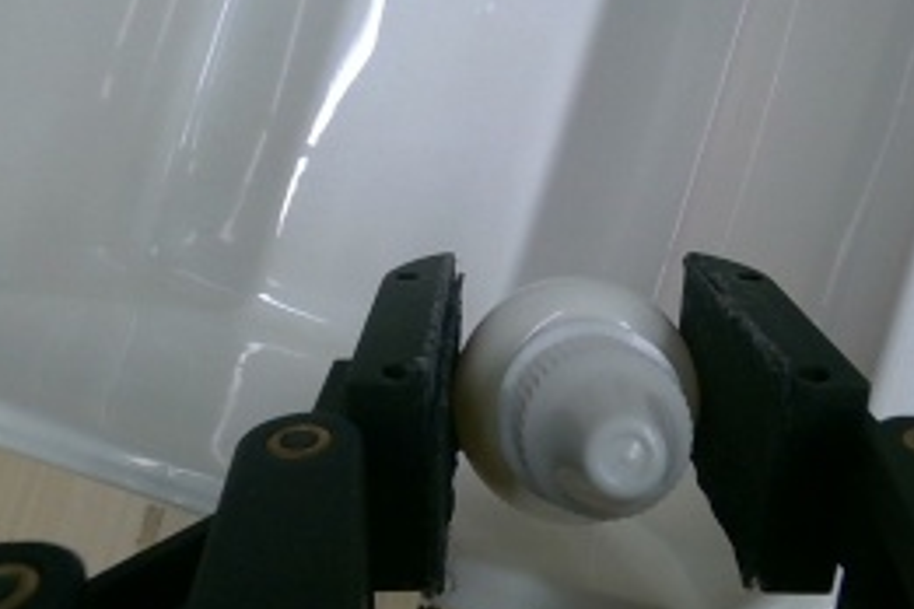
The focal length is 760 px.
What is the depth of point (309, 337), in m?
0.229
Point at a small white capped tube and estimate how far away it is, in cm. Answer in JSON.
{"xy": [576, 414], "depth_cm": 8.1}
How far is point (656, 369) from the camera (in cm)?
8.4
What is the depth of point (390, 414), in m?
0.076
